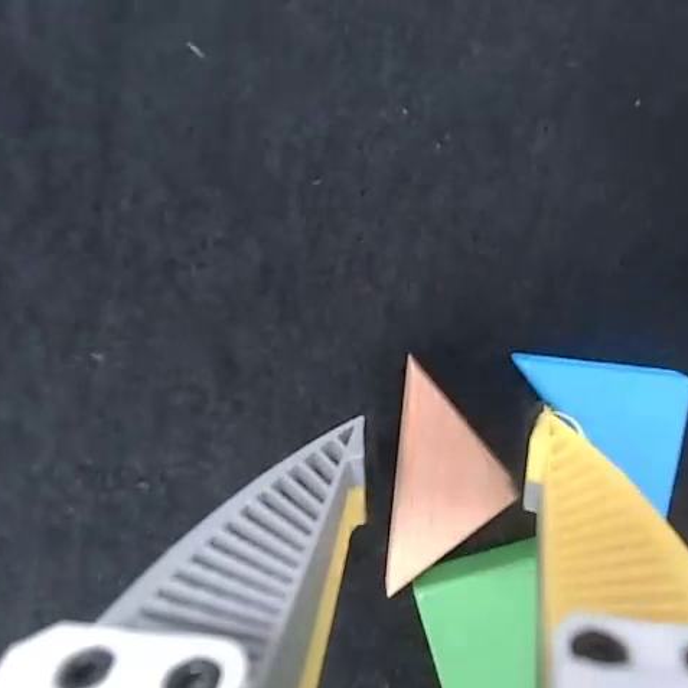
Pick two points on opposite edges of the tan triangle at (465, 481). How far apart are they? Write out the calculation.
Physical size: about 2.2 cm
Endpoints: (396, 474), (514, 486)
Size in the image = sqrt((514 - 396)^2 + (486 - 474)^2) = 119 px
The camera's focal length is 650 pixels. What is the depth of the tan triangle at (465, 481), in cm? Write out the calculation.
Distance from the camera = focal length * physical size / size in the image = 650 * 2.2 / 119 = 12.0 cm
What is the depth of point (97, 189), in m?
0.116
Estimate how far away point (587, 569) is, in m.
0.089
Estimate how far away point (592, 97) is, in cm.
11.5
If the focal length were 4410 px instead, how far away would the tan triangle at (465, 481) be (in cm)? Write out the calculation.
Distance from the camera = focal length * physical size / size in the image = 4410 * 2.2 / 119 = 81.5 cm
